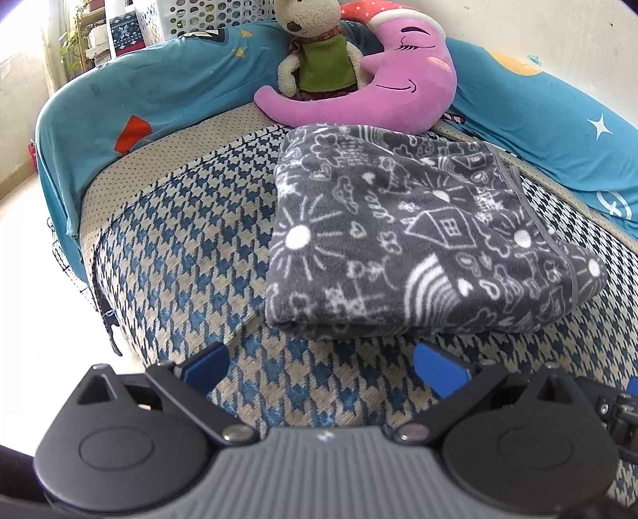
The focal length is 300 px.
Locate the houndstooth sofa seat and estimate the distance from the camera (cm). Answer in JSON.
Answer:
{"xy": [191, 256], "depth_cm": 23.9}

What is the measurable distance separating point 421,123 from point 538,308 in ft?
0.970

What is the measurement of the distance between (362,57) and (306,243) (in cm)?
40.3

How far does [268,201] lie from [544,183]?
41.4 centimetres

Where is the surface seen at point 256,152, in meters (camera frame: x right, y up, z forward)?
(-0.089, 0.156, 0.350)

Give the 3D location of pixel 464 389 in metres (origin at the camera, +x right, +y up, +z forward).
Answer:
(0.041, -0.034, 0.076)

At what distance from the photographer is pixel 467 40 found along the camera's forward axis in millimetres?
411

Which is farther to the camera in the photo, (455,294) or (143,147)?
(143,147)

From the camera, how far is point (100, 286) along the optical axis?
0.282m

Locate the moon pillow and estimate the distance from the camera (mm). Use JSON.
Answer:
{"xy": [383, 88], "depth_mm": 338}

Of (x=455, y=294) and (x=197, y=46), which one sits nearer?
(x=455, y=294)

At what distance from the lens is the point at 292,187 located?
0.653ft

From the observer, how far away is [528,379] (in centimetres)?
7.8

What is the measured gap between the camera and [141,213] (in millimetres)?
275

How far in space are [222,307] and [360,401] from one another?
121 mm

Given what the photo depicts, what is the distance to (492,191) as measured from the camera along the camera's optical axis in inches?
9.31

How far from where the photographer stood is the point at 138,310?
0.223 m

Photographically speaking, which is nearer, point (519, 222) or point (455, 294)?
point (455, 294)

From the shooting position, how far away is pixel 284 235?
18.6 centimetres
